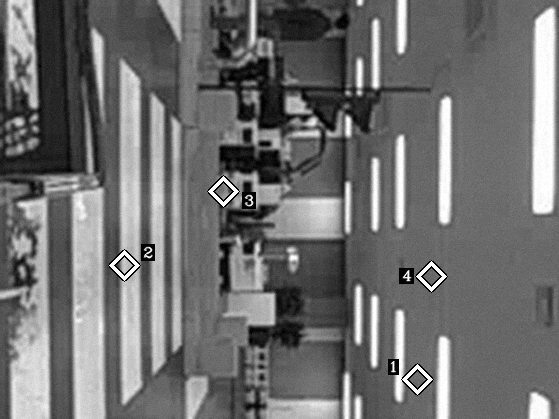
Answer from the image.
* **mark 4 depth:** 23 ft.
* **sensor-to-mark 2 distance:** 13 ft.
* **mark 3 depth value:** 31 ft.
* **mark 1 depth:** 25 ft.
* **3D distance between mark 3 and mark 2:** 17 ft.
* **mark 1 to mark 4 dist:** 5 ft.
